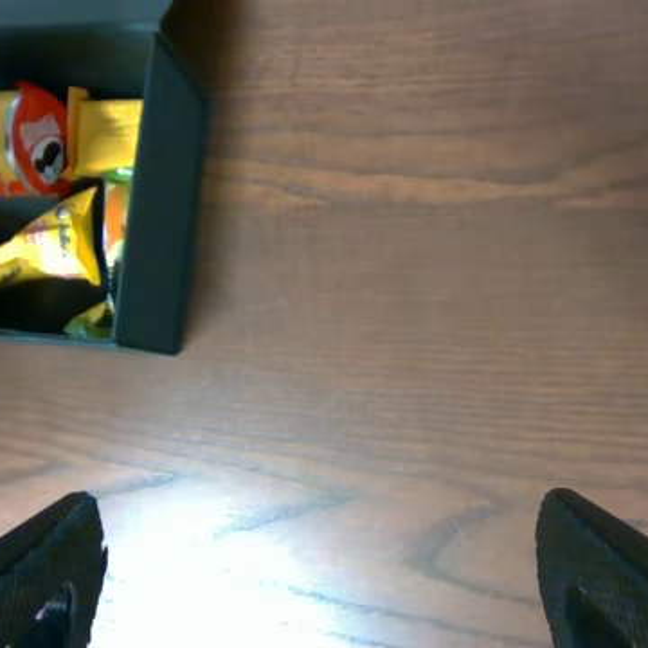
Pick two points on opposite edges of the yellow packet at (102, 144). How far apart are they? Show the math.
Real size ≈ 4.8 cm
Edge pixels: (102, 174), (104, 101)
Size in pixels = √((104 − 102)² + (174 − 101)²) = 73 px
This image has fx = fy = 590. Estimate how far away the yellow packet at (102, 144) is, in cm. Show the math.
Distance = focal length × real size ÷ size in pixels = 590 × 4.8 ÷ 73 = 38.8 cm
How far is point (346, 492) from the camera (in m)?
0.352
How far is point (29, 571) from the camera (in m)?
0.072
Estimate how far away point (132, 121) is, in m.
0.378
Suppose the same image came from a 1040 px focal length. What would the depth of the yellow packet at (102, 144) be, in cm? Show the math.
Distance = focal length × real size ÷ size in pixels = 1040 × 4.8 ÷ 73 = 68.4 cm
